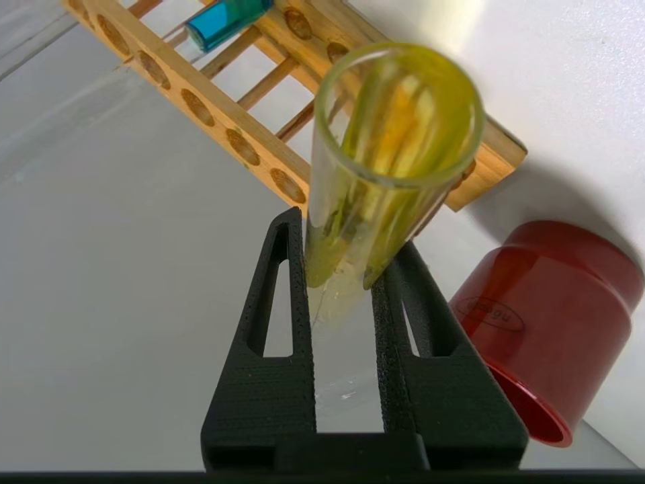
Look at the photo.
Query: How far away does the surface at (130, 251) sit from the point where this was shot? A rough figure will do.
Result: 39 centimeters
Query: Can you see whether the surface at (522, 64) or the surface at (497, 413) is farther from the camera?
Result: The surface at (522, 64)
Query: what's the gap in depth from the surface at (636, 28) to the surface at (234, 269)
A rough figure will do.
Result: 26 centimeters
Query: Now determine: the surface at (561, 179) or the surface at (71, 322), which is farther from the camera?
Result: The surface at (71, 322)
